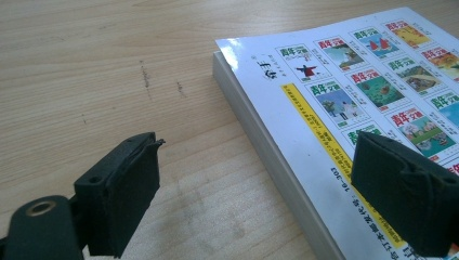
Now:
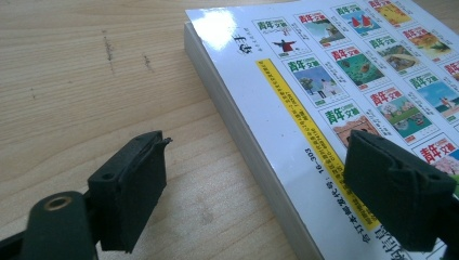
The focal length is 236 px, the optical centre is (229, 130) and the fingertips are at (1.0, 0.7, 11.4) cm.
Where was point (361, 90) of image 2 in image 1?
[382, 112]
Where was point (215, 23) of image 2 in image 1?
[242, 51]
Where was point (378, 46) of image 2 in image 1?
[397, 67]
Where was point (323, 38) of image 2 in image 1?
[342, 62]
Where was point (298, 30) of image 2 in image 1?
[318, 56]
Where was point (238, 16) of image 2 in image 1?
[262, 44]
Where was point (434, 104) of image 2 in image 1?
[457, 124]
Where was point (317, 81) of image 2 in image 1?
[339, 104]
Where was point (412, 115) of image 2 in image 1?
[435, 135]
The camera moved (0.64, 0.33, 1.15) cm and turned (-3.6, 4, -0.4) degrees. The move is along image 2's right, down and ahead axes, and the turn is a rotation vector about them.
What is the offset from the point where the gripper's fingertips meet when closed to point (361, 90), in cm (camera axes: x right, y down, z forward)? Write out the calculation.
Same point in image 1: (382, 112)
Lens distortion: small
With the camera's turn undone = (382, 112) rotated by (3.6, -4, 0.4) degrees = (361, 99)
Shift in y = 99 - 90 = 9 px, too small to triangulate
Estimated depth ≈ 13.2 cm
Right of the camera = (x - centre x) * depth / focal length = (361 - 229) * 13.2 / 236 = 7.4 cm
Down from the camera = (y - centre y) * depth / focal length = (90 - 130) * 13.2 / 236 = -2.2 cm
Offset = (right, down, depth) - fingertips = (7.4, -2.2, 13.2) - (1.0, 0.7, 11.4) = (6.4, -2.9, 1.8) cm
Would the fingertips close on that exact spot? no
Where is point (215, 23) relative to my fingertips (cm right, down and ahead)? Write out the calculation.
Same point in image 1: (242, 51)
Lens distortion: small, but the parallax is too slight for a reliable depth
Estimated depth ≈ 13.8 cm
Right of the camera = (x - centre x) * depth / focal length = (215 - 229) * 13.8 / 236 = -0.8 cm
Down from the camera = (y - centre y) * depth / focal length = (23 - 130) * 13.8 / 236 = -6.3 cm
Offset = (right, down, depth) - fingertips = (-0.8, -6.3, 13.8) - (1.0, 0.7, 11.4) = (-1.8, -7.0, 2.4) cm
Would the fingertips close on that exact spot? no
